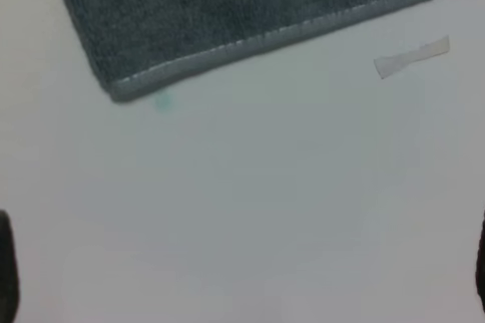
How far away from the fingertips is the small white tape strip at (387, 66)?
19.3 centimetres.
